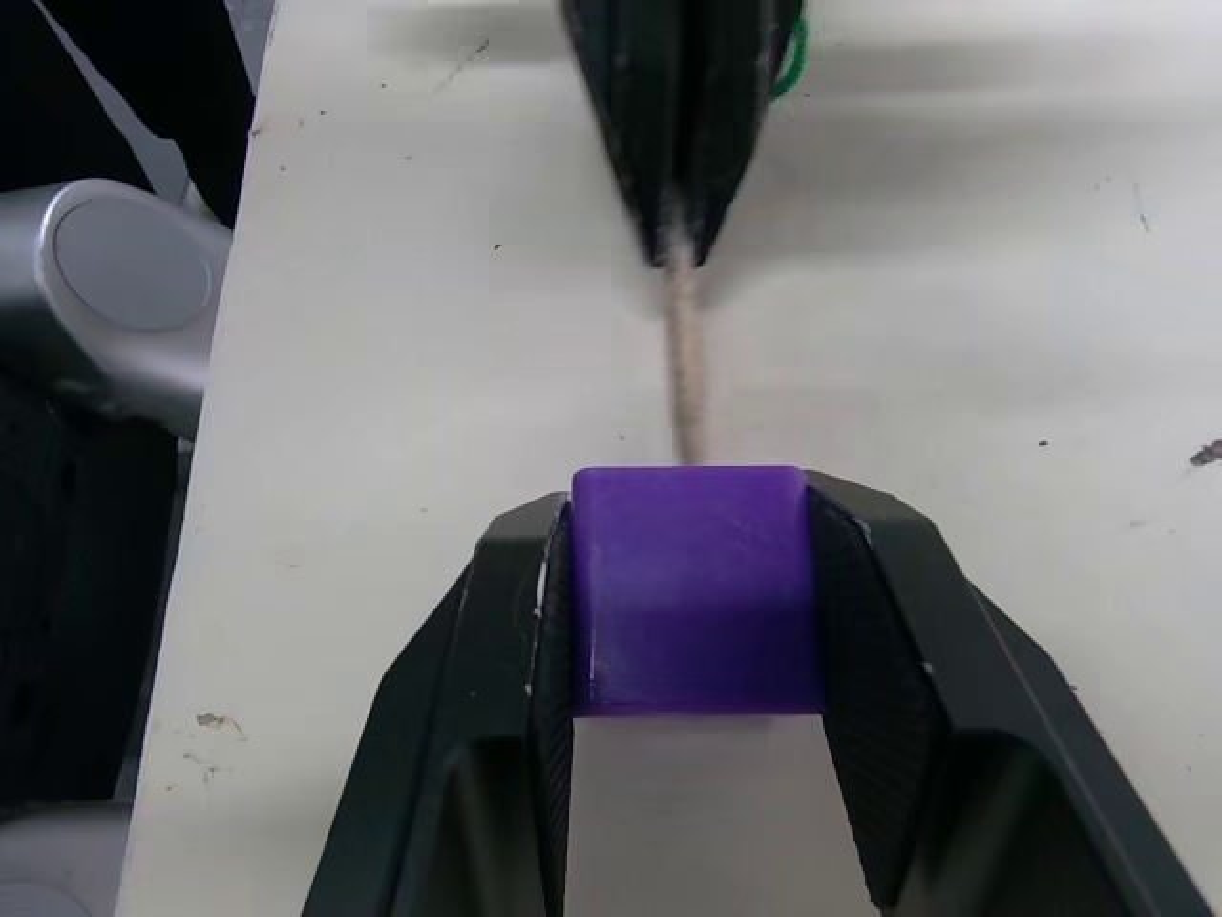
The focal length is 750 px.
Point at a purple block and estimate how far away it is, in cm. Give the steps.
Position in the image: (694, 564)
Opposite edges: (695, 468), (697, 712)
Apparent span = sqrt((697 - 695)^2 + (712 - 468)^2) = 244 px
Actual span: about 2.7 cm
Distance from the camera = focal length * actual span / apparent span = 750 * 2.7 / 244 = 8.3 cm
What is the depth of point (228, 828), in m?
0.101
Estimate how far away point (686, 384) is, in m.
0.122
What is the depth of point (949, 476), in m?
0.115
